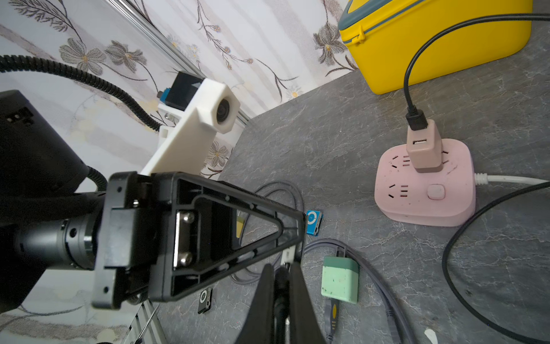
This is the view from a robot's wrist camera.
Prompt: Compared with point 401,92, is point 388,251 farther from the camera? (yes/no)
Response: No.

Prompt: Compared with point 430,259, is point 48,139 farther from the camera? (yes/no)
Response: No.

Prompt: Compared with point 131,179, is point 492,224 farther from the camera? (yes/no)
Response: Yes.

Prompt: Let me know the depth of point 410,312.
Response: 0.203 m.

